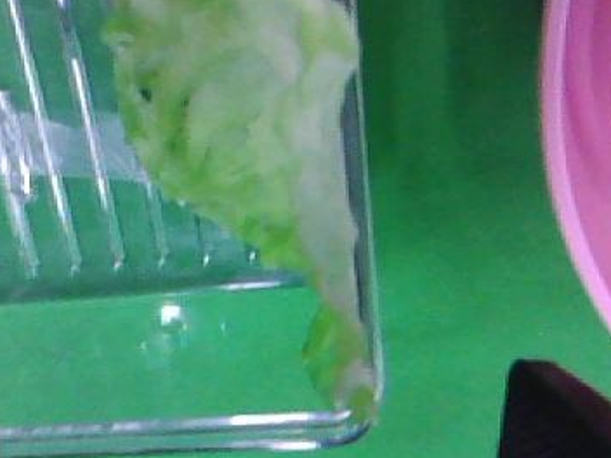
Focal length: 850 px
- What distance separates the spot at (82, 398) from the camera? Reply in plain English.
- Depth: 22.5cm.
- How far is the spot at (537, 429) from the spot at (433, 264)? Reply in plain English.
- 9.3cm or so.
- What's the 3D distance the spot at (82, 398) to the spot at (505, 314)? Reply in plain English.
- About 11.0cm.
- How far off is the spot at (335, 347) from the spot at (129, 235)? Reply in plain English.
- It's about 6.6cm.
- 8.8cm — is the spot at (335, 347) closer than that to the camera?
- no
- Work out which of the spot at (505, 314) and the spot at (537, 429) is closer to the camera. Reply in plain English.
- The spot at (537, 429) is closer to the camera.
